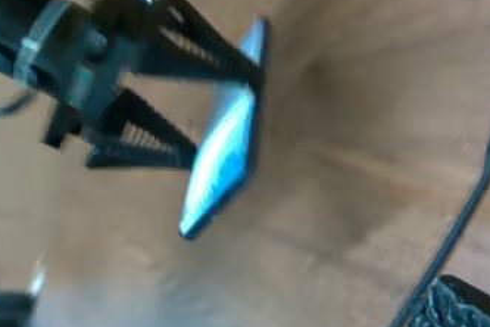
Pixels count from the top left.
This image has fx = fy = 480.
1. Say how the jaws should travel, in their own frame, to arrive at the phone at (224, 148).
1.4 cm right, then 5.2 cm down, then 16.4 cm forward.
